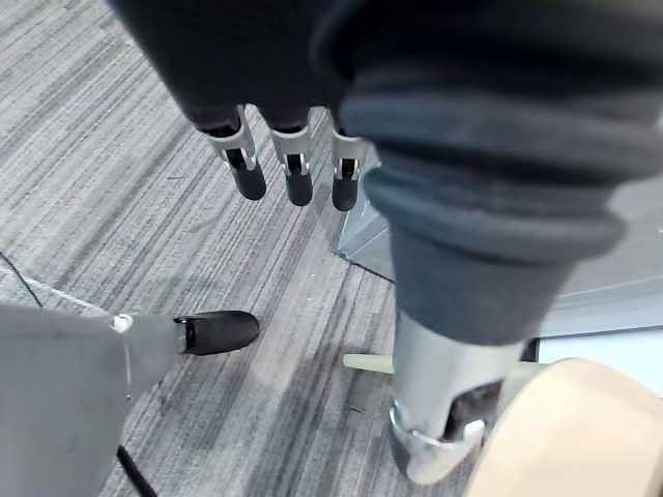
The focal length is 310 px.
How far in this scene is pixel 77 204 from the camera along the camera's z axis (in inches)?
21.33

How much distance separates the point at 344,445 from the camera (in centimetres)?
57.9

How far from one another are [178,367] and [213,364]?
2.12 inches

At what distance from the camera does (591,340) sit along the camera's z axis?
0.618 meters

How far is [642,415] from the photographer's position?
0.235 meters

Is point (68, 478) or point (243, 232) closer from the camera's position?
point (68, 478)

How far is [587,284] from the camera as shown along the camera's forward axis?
0.441 meters

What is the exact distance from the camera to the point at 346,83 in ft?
0.174

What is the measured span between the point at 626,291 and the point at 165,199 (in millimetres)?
752

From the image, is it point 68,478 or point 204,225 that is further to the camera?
point 204,225

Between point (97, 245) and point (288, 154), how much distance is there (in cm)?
54.9

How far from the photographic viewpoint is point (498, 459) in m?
0.218

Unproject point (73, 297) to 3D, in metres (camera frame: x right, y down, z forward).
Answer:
(-0.424, 0.063, 0.503)

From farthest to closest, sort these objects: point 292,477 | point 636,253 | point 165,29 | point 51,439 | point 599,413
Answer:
1. point 292,477
2. point 636,253
3. point 599,413
4. point 51,439
5. point 165,29

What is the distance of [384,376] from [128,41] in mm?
865

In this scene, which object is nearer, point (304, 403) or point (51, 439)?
point (51, 439)

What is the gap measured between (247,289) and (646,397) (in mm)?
548

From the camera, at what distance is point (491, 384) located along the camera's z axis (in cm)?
7.2

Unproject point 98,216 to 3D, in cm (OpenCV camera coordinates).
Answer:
(-41.5, -7.1, 54.7)

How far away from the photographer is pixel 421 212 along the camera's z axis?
5.3cm

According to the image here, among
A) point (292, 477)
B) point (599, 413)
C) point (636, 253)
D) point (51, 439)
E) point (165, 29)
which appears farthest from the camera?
point (292, 477)

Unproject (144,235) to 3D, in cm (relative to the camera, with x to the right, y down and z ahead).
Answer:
(-34.6, -4.0, 56.2)

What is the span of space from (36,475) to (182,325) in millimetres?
344
